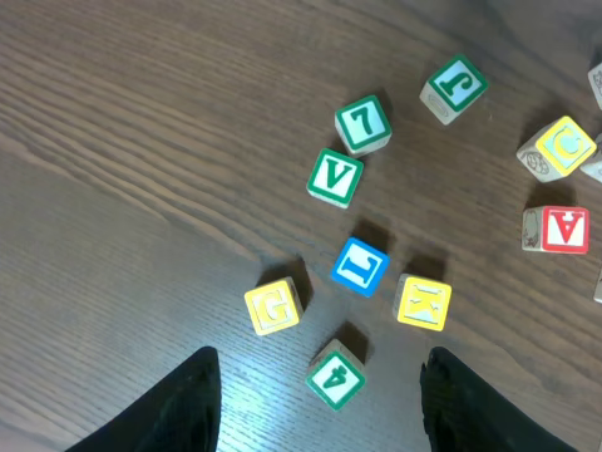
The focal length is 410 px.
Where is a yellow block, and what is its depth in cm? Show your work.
Position in the image: (271, 300)
Edges: (250, 315), (297, 299)
Size in the image = √((297 − 250)² + (315 − 299)²) = 50 px
Actual size ≈ 3.3 cm
Distance from the camera = focal length × actual size ÷ size in the image = 410 × 3.3 ÷ 50 = 27.1 cm
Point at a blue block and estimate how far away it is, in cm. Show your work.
Position in the image: (358, 271)
Edges: (350, 288), (370, 246)
Size in the image = √((370 − 350)² + (288 − 246)²) = 47 px
Actual size ≈ 3.0 cm
Distance from the camera = focal length × actual size ÷ size in the image = 410 × 3.0 ÷ 47 = 26.2 cm
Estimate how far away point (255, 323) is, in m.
0.269
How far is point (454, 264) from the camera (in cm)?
29.2
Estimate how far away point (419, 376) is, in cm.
29.0
